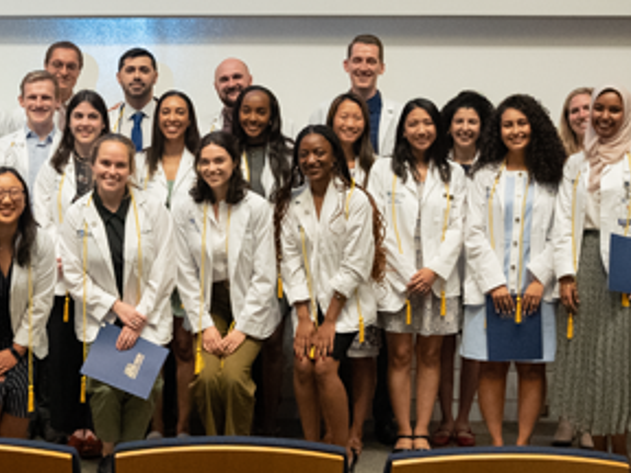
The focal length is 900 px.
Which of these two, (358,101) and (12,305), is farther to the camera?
(358,101)

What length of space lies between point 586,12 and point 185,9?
86.6 inches

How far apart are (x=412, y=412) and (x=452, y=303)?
111 cm

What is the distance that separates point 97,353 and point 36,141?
1.18m

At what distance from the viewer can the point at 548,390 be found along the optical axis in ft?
14.3

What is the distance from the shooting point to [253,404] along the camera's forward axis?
3615 millimetres

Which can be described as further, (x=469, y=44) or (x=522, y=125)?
(x=469, y=44)

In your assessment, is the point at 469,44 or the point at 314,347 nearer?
the point at 314,347

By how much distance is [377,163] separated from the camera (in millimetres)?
4085

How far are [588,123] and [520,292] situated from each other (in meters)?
0.93

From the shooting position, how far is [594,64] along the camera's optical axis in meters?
5.43

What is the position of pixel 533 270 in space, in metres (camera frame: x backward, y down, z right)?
(-3.98, 0.14, 0.90)

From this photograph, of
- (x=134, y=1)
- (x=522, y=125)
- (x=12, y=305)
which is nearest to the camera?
(x=12, y=305)

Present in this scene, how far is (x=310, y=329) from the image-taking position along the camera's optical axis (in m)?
3.75

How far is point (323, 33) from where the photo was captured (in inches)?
205

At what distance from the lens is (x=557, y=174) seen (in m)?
3.95

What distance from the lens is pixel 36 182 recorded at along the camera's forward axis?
388 centimetres

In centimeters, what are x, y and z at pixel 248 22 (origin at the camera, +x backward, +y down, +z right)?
(-513, -122, -38)

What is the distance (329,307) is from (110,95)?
2172 millimetres

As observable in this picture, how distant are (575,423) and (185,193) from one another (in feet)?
6.37

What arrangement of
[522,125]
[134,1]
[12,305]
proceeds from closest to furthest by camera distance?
[12,305]
[522,125]
[134,1]

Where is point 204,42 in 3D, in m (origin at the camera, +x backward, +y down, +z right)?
(-5.14, -1.12, -0.64)

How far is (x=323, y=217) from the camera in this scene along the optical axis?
12.2 ft
